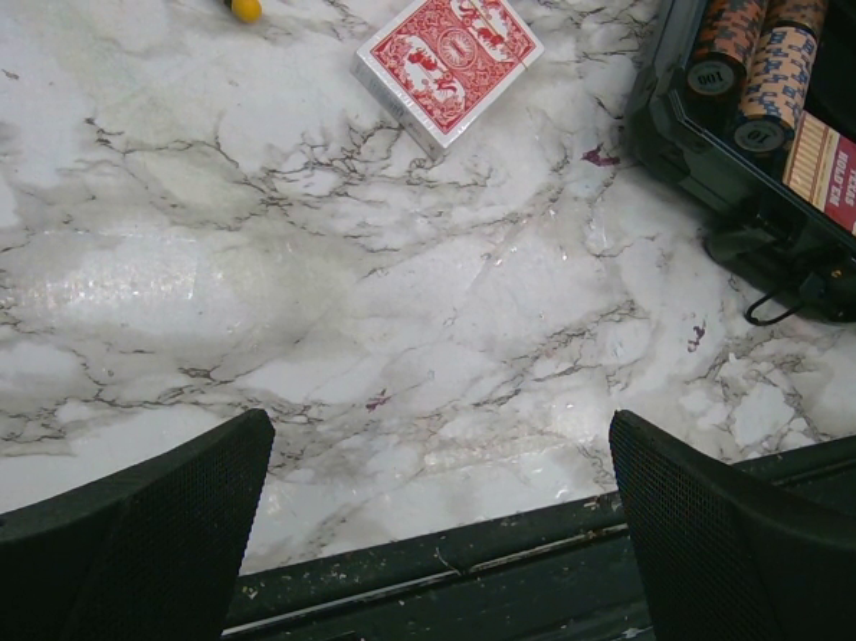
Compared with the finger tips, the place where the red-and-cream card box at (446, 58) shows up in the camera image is higher.
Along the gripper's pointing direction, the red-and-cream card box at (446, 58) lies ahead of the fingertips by 0.227 m.
